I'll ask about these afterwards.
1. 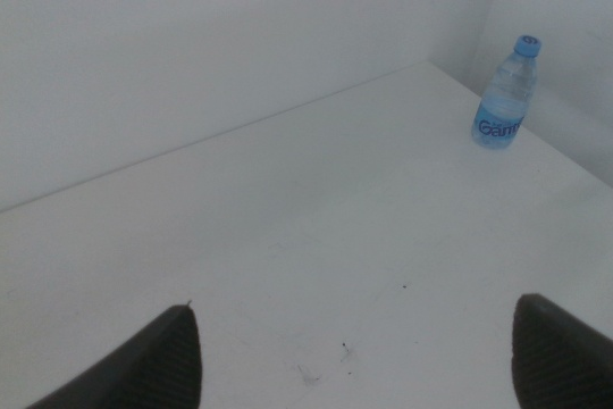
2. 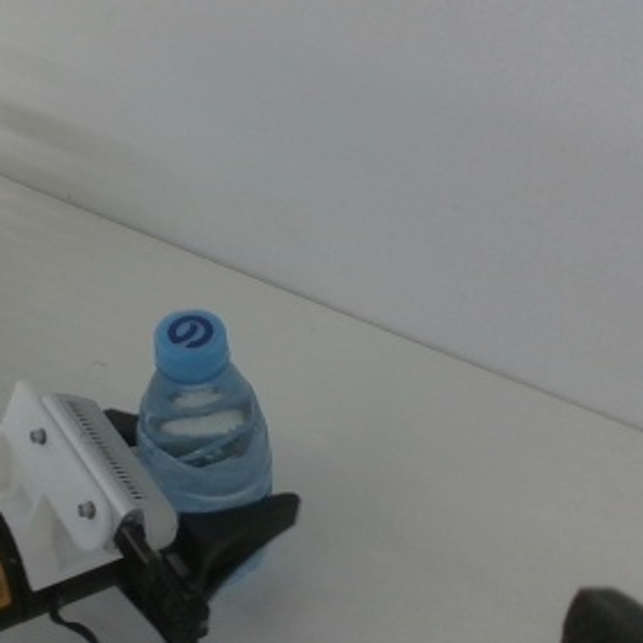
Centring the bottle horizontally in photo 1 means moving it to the left.
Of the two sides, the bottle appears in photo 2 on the left.
